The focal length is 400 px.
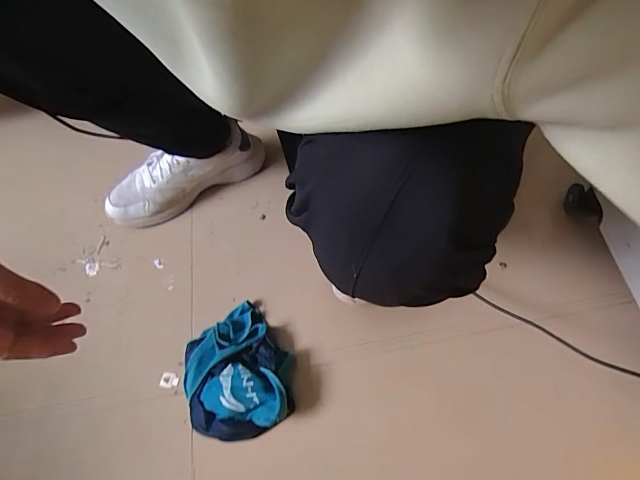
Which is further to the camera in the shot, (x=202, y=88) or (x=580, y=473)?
(x=580, y=473)

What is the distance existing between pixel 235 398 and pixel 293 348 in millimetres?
108

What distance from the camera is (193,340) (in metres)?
0.60

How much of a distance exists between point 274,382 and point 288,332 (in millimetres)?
91

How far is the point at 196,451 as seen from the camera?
542 millimetres

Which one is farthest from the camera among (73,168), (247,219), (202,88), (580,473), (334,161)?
(73,168)

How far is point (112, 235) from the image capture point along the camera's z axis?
2.355ft

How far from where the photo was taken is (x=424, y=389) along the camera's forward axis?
60.2 cm

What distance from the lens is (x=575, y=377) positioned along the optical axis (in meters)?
0.55

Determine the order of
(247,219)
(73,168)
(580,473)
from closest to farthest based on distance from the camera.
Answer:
(580,473) → (247,219) → (73,168)

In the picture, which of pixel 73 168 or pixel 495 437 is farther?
pixel 73 168

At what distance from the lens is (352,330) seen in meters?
0.60

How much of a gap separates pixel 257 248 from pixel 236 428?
277 mm

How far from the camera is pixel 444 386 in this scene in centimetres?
59.9

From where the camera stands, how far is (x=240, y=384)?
531 mm

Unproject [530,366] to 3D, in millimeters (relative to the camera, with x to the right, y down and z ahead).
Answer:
(314, 190, 574)

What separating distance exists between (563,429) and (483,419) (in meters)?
0.11

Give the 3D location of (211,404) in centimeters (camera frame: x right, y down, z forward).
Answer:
(-13.6, 21.0, 53.4)

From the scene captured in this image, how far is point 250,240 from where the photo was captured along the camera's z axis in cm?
69.9

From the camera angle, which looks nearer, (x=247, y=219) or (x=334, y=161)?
(x=334, y=161)

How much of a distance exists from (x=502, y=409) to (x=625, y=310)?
23.0cm

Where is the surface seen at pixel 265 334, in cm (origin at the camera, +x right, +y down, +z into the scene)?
(-7.5, 13.4, 58.2)

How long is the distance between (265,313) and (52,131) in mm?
535
